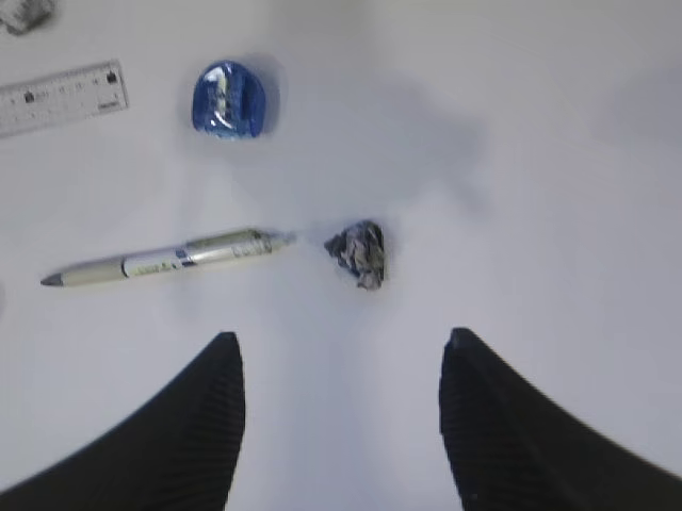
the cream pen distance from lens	292 mm.
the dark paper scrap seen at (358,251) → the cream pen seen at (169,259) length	108 mm.
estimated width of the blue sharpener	38 mm.
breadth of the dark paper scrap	32 mm.
